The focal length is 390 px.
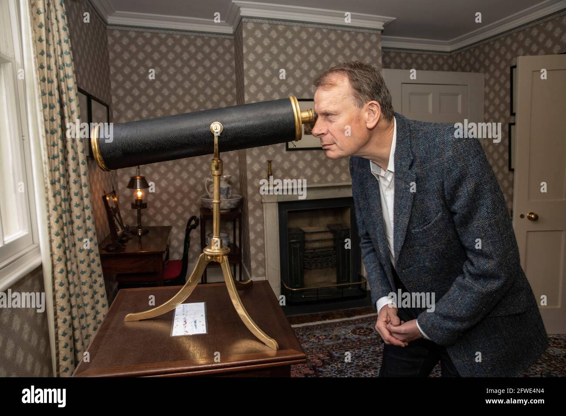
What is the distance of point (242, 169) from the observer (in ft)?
14.1

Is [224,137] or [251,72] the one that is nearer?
[224,137]

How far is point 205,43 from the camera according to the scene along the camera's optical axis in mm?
4371

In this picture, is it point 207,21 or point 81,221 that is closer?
point 81,221

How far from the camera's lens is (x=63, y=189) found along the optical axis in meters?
2.13

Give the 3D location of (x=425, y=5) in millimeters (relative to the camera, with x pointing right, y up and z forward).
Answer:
(1367, 1942, 3785)

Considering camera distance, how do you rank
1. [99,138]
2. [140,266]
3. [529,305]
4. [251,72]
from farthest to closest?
[251,72] > [140,266] > [529,305] > [99,138]

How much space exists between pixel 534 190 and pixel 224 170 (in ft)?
10.0

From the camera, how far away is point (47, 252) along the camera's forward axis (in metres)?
1.95

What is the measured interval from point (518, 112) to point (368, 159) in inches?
91.1

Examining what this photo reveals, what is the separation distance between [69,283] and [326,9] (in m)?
3.32

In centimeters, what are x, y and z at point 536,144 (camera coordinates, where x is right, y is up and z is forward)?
(197, 50, 307)

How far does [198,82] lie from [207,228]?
1.65 m

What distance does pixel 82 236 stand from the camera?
227cm

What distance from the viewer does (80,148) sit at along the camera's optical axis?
90.8 inches

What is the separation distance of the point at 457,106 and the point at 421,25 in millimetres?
1015

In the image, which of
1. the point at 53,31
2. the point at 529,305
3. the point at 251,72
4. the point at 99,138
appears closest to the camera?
the point at 99,138

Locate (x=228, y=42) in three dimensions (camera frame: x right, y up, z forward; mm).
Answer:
(-608, 1855, 4434)

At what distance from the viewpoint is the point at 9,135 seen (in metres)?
1.84

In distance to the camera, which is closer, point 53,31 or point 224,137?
point 224,137

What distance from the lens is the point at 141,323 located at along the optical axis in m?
1.21

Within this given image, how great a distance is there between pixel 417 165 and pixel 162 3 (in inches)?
137

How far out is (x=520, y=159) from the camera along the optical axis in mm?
3053
